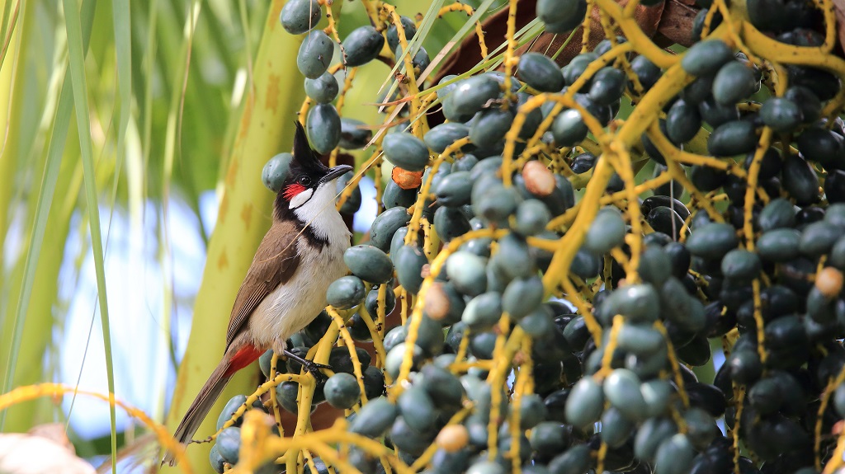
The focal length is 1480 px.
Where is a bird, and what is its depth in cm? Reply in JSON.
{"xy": [281, 276], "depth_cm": 78.2}
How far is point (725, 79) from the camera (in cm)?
44.6
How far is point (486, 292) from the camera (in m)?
0.43
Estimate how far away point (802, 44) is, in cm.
46.4
